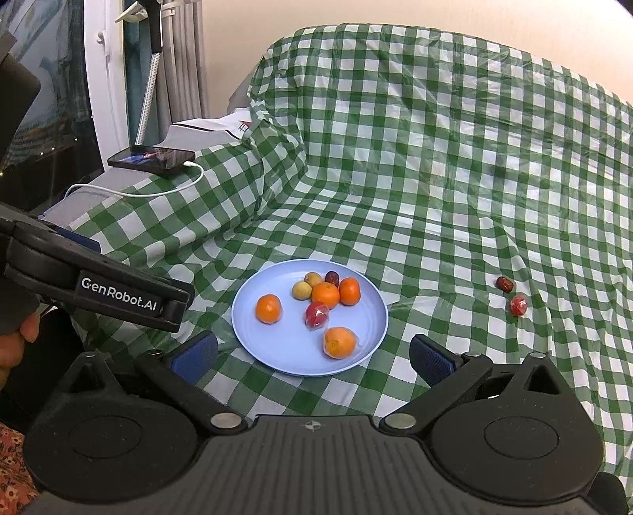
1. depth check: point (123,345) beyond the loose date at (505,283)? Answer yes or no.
No
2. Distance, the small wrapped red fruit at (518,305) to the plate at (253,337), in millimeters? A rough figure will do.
396
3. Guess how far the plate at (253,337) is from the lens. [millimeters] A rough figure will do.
357
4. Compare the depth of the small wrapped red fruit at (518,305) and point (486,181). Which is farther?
point (486,181)
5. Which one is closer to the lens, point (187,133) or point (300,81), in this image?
point (187,133)
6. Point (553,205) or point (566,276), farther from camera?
point (553,205)
